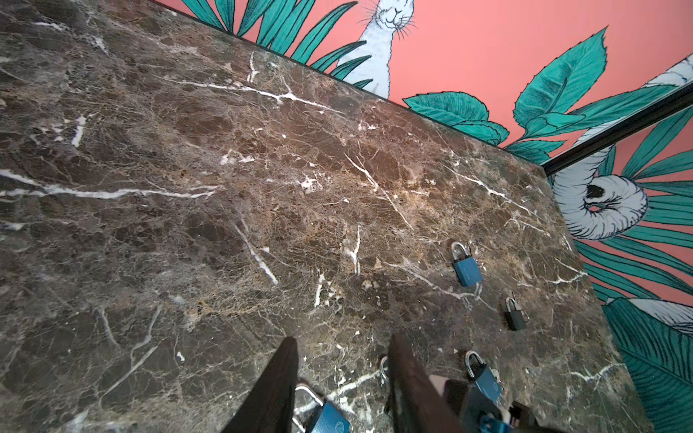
The gap from the gripper tips to the blue padlock seen at column 484, row 379 is around thirty-six centimetres.
